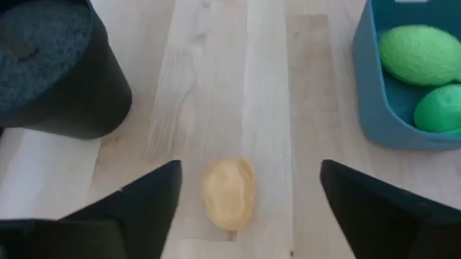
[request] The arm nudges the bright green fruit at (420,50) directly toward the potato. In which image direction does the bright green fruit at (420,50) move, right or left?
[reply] Left
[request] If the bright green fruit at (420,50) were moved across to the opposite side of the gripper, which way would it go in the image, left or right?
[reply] Left
